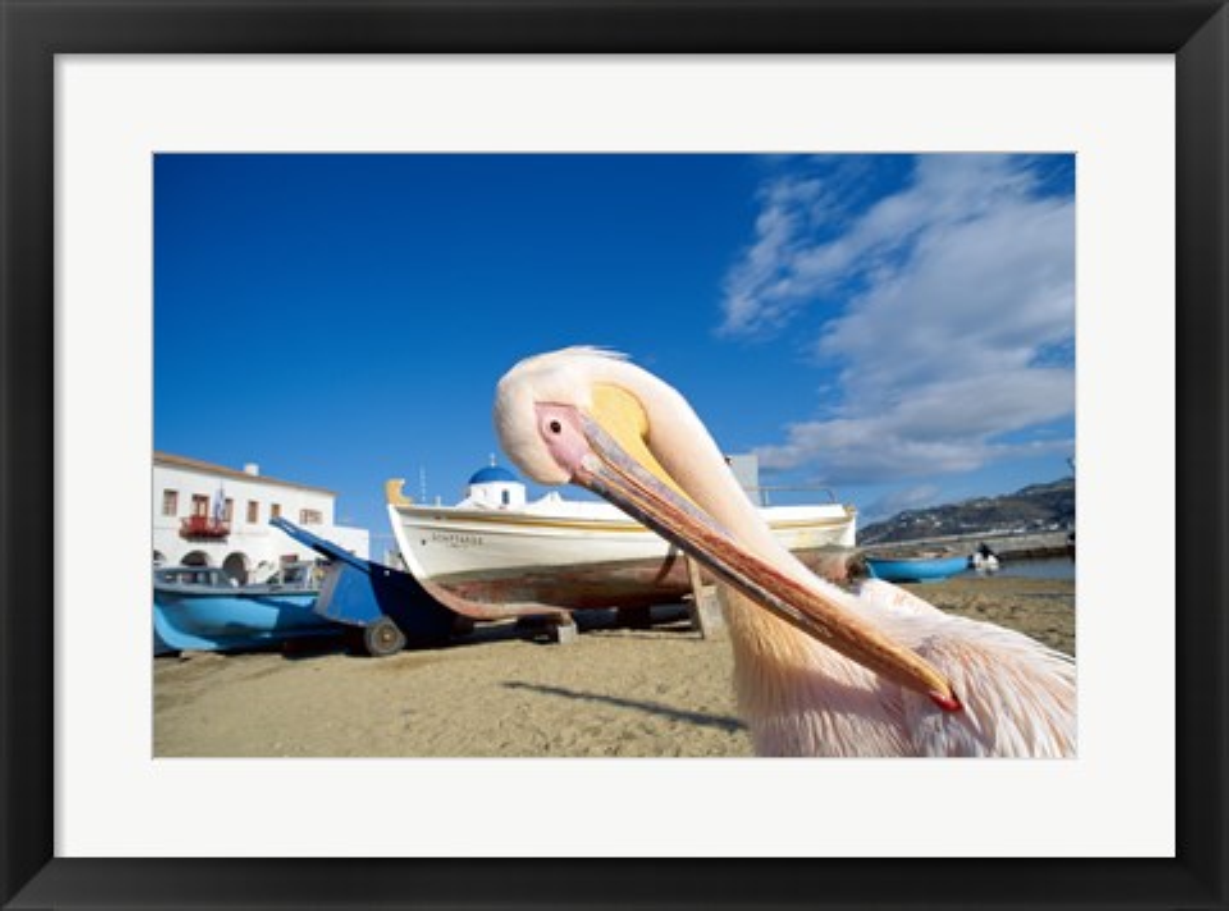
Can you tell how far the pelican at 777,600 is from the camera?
Roughly 56.6 cm
